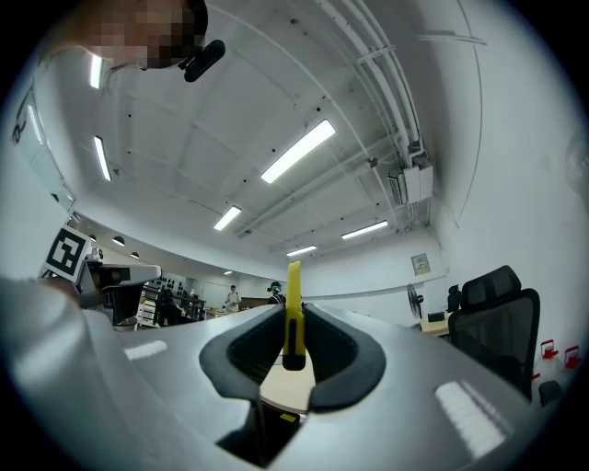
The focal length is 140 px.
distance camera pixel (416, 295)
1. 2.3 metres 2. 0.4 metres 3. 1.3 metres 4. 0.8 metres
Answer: 1
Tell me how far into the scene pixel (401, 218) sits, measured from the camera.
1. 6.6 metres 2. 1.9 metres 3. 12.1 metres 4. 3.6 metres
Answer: 4
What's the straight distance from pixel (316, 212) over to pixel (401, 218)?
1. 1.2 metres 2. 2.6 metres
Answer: 2
